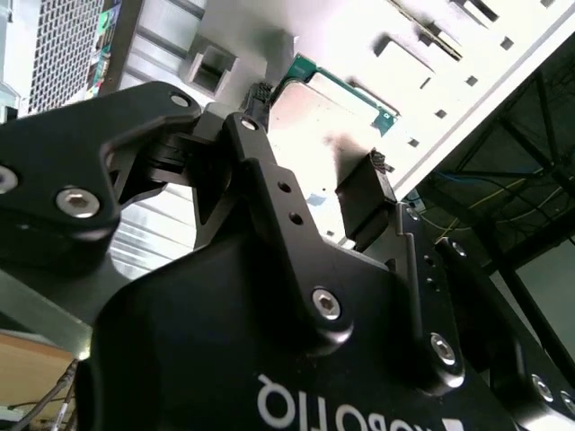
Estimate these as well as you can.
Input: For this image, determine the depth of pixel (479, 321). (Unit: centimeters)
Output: It's about 10.7 cm away.
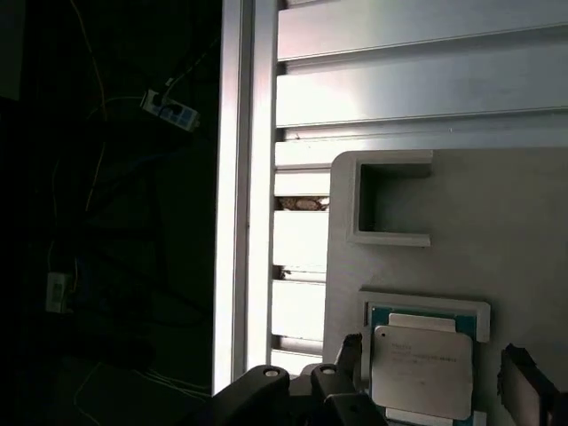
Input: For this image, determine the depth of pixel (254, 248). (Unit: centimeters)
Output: It's about 19.7 cm away.
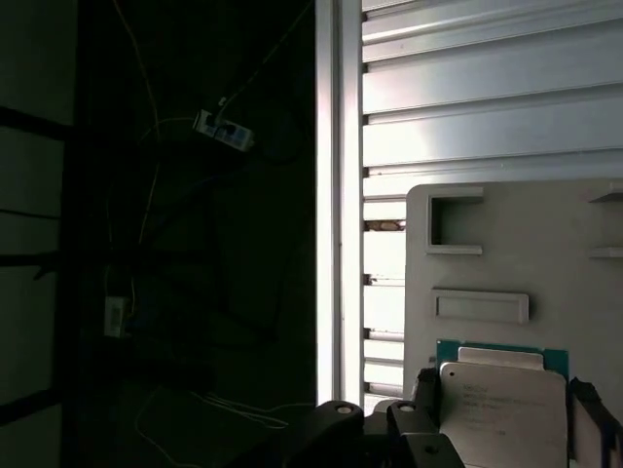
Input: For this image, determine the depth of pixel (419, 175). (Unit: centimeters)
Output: It's about 26.2 cm away.
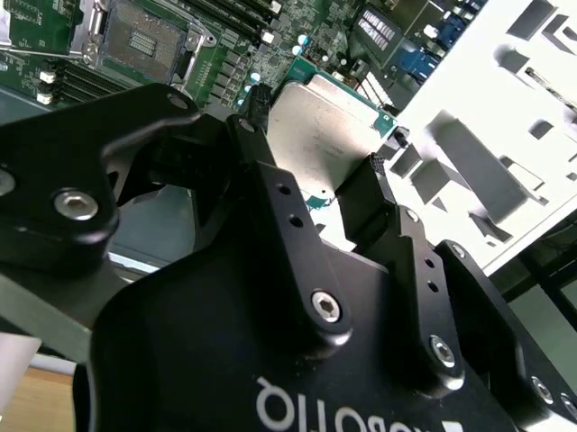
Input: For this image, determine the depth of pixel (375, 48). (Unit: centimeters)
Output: It's about 22.6 cm away.
